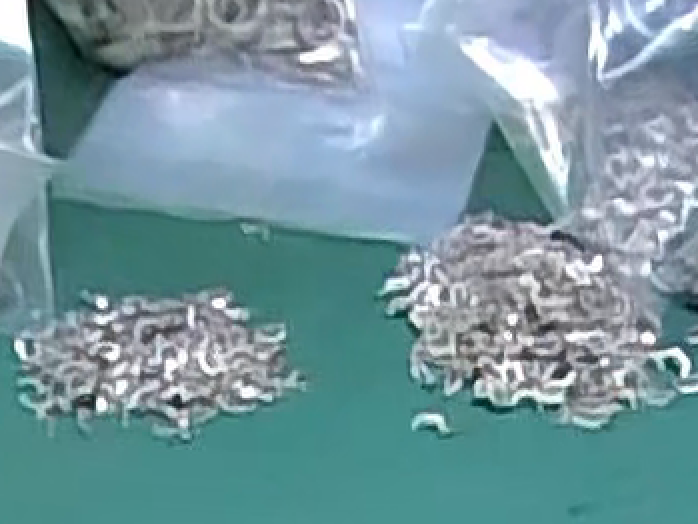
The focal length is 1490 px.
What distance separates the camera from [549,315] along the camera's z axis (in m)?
0.487

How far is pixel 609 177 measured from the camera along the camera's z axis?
573 mm

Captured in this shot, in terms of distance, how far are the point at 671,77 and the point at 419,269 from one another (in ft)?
0.500

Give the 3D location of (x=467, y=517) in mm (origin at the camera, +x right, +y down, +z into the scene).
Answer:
(35, 76, 443)

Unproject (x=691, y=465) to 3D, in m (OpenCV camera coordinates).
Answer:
(0.107, 0.064, 0.459)

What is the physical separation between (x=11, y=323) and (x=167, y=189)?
9.8 centimetres

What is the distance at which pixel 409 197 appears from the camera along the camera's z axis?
1.919 feet

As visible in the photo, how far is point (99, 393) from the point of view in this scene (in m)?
0.479

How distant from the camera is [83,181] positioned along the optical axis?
58.0cm

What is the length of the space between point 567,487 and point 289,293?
13.0 centimetres

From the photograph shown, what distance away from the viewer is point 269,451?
465 mm

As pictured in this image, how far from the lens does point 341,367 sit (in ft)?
1.622

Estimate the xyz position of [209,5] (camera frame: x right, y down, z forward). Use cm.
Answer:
(-5.9, -10.9, 65.4)

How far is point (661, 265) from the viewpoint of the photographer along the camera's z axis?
1.743ft

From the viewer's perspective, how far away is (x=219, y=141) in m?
0.620

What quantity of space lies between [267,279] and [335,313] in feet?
0.111
